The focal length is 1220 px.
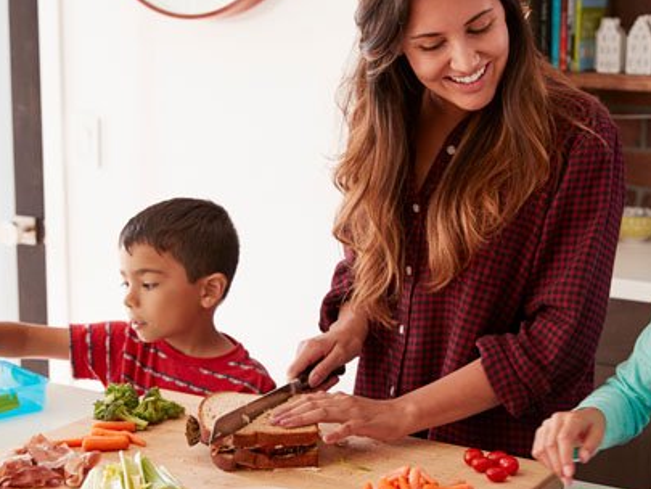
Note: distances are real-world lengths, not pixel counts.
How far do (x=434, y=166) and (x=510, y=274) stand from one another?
217mm

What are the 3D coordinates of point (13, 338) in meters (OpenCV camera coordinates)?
(-0.55, 0.17, 2.19)

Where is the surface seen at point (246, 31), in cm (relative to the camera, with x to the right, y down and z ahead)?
(-20, -54, 310)

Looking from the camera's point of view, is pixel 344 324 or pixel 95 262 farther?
pixel 95 262

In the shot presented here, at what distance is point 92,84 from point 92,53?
8cm

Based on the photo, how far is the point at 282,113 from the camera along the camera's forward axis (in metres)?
3.09

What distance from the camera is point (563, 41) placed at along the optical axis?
10.4 feet

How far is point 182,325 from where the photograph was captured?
2.12m

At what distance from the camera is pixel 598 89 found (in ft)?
10.8

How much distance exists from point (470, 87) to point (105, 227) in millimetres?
1834

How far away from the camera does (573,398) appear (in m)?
1.93

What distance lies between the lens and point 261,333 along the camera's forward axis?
322cm

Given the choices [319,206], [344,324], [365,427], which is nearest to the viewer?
[365,427]

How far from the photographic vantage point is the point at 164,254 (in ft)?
6.87

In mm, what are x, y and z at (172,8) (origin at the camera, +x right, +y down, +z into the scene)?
(-388, -601, 3166)

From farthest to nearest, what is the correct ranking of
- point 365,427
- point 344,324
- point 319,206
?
point 319,206 → point 344,324 → point 365,427

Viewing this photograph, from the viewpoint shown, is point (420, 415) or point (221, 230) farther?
point (221, 230)

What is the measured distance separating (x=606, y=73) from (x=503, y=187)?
139 cm

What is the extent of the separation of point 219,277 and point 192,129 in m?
1.19

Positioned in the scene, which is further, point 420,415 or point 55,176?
point 55,176

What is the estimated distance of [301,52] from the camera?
3.03 m

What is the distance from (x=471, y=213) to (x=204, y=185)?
4.97 feet

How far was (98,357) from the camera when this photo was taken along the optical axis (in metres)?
2.20
